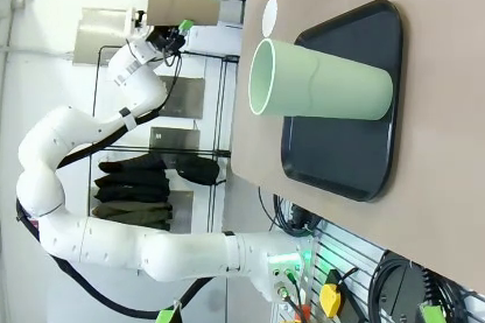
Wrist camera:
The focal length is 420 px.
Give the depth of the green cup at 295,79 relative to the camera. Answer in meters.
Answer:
About 0.433 meters
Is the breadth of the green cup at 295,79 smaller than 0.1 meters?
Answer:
Yes
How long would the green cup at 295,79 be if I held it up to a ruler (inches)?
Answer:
About 6.8 inches
